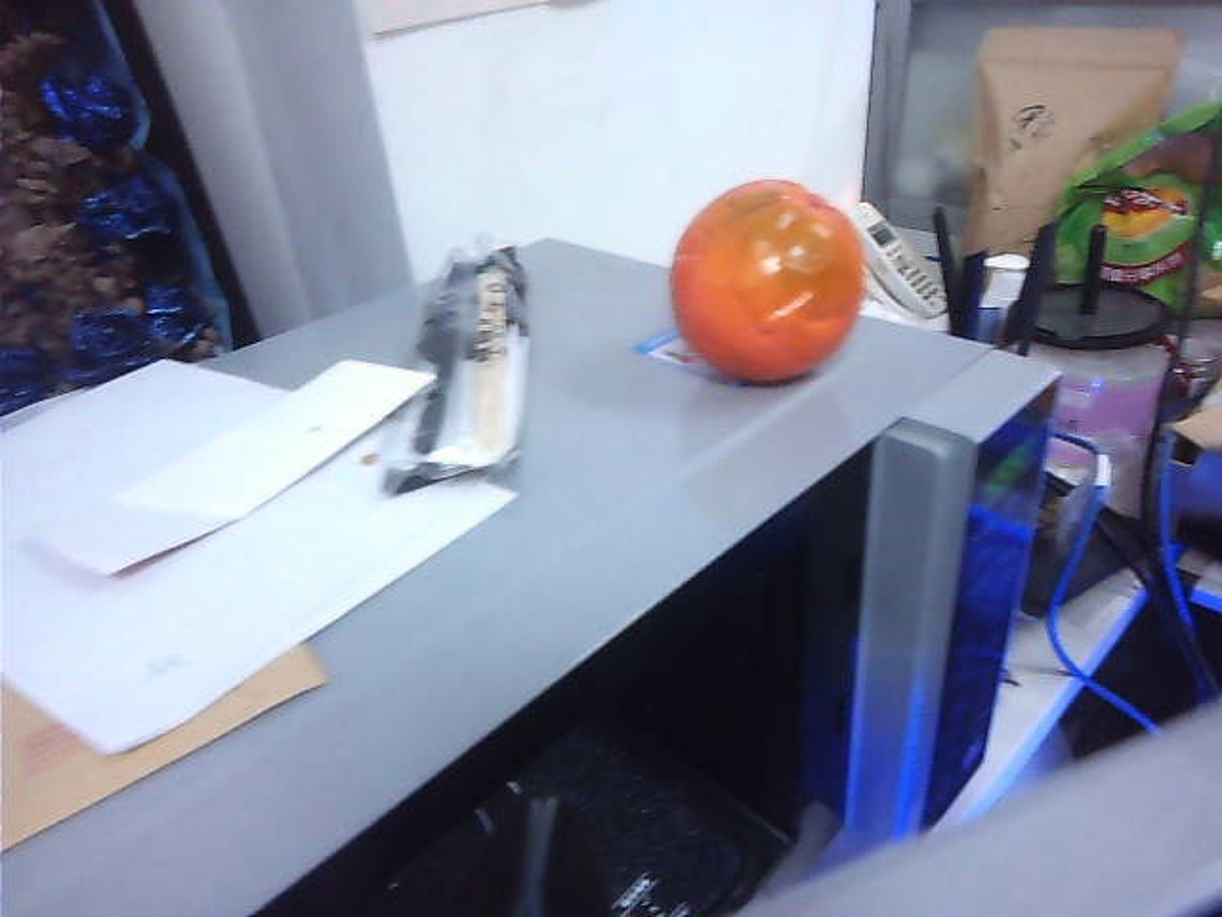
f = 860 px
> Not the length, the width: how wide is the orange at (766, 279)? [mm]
Around 73 millimeters, I'd say.
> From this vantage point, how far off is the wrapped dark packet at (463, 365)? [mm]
It's 368 millimeters away.
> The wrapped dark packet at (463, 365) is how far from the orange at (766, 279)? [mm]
Best guess: 135 millimeters.
